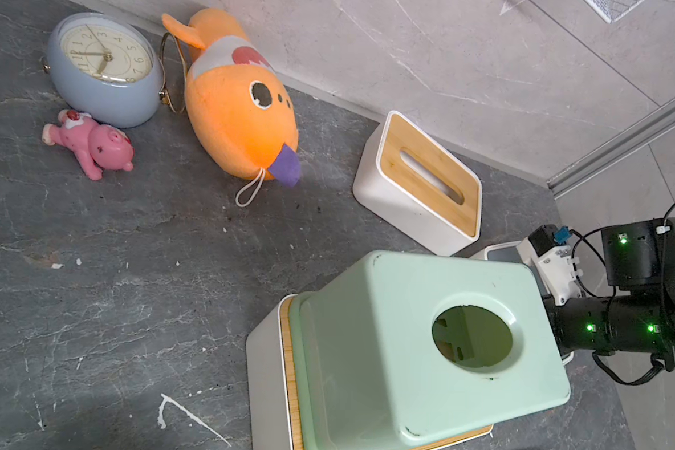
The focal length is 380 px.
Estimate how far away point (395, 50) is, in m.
0.538
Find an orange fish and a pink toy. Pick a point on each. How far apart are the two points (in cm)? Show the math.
Orange fish: at (238, 97), depth ≈ 34.0 cm
Pink toy: at (101, 146), depth ≈ 32.6 cm
Offset in the image plane ≈ 12.1 cm
Depth offset = 34.0 - 32.6 = 1.4 cm
Distance = sqrt(offset in the image plane^2 + depth offset^2) = sqrt(12.1^2 + 1.4^2) = 12.2 cm
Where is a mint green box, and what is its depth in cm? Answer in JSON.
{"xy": [409, 311], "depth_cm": 22.8}
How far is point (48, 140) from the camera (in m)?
0.326
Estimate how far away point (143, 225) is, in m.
0.350
